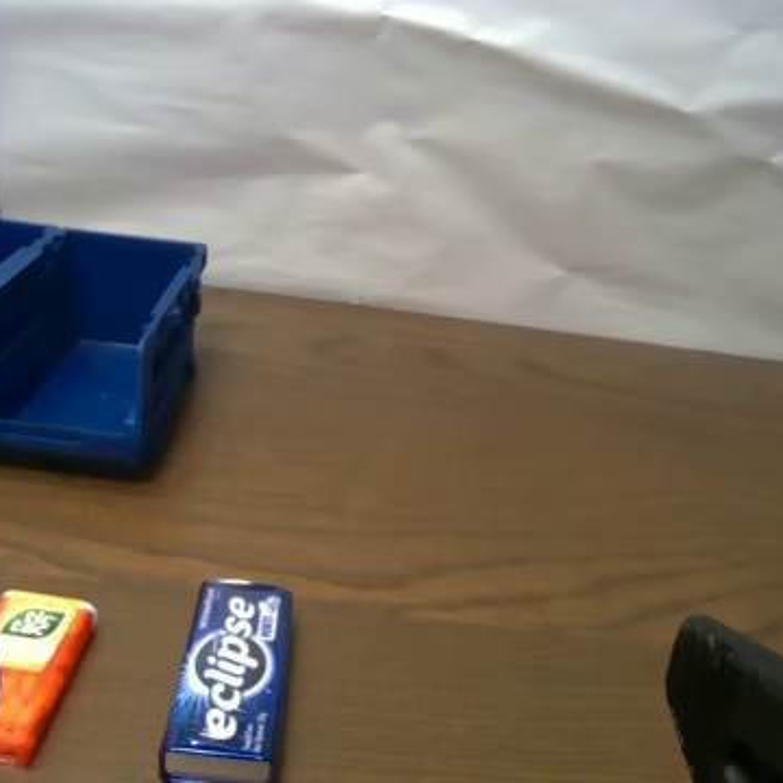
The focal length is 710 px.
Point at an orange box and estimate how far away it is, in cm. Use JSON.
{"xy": [33, 653], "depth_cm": 9.4}
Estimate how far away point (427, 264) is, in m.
0.590
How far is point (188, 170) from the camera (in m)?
0.555
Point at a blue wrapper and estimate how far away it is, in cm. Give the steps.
Position in the image: (227, 705)
Endpoints: (178, 678), (284, 689)
Apparent span = sqrt((284 - 178)^2 + (689 - 678)^2) = 107 px
Physical span: about 3.8 cm
Depth = focal length * physical span / apparent span = 710 * 3.8 / 107 = 25.2 cm
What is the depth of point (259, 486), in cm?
39.2
